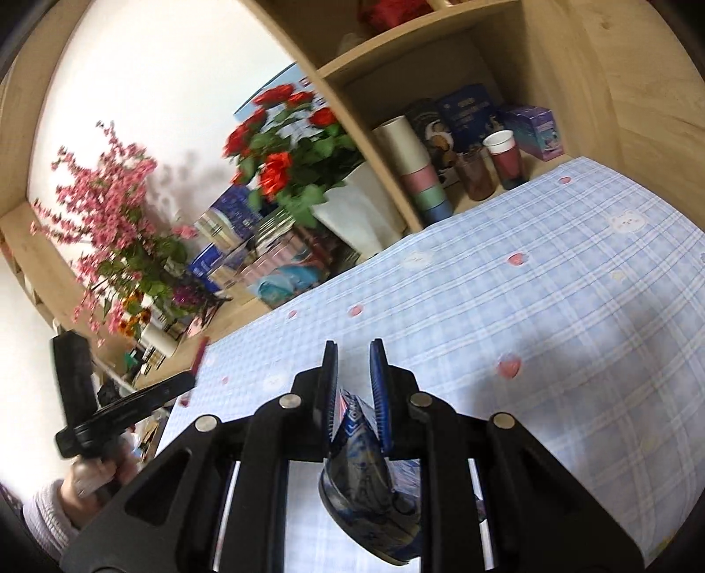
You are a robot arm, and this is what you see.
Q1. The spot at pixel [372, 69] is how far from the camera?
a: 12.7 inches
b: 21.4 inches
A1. b

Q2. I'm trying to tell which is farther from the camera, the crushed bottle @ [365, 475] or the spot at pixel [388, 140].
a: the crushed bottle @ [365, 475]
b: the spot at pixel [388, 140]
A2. b

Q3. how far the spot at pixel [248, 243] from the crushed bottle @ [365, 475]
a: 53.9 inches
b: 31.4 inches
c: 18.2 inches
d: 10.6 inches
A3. b

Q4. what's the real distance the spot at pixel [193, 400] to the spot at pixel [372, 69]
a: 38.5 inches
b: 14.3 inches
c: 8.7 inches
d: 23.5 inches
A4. a

